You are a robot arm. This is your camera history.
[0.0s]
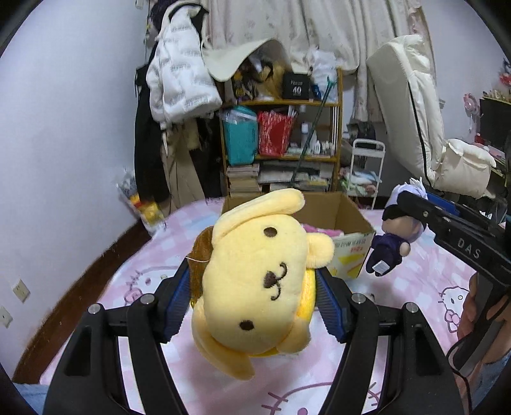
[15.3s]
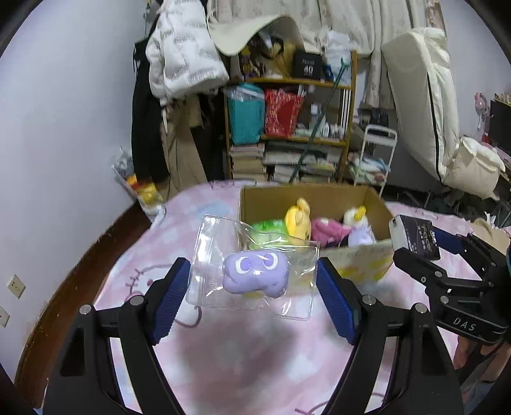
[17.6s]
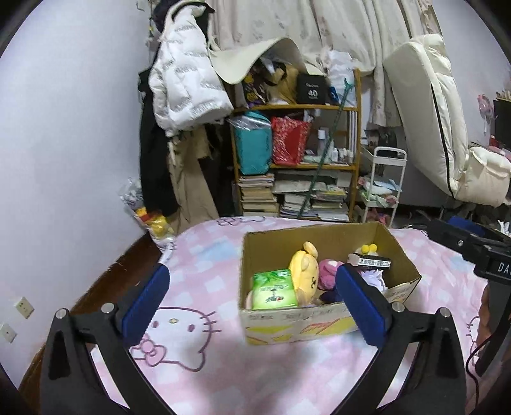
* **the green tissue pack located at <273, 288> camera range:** 22 cm
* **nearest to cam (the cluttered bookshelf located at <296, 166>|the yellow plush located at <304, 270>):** the yellow plush
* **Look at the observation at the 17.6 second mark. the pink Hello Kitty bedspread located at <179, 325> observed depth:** 28 cm
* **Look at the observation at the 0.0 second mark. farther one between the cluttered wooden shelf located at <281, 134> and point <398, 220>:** the cluttered wooden shelf located at <281, 134>
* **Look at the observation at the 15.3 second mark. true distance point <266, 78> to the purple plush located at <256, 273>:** 103 cm
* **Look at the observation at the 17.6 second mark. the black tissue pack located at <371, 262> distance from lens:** 25 cm
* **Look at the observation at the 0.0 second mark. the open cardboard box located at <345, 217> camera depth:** 36 cm
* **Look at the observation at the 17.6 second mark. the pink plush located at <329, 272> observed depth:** 29 cm
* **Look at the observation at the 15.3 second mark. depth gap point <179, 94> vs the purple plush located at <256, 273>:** 55 cm
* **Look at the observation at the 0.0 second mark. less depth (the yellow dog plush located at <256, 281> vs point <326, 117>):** the yellow dog plush located at <256, 281>
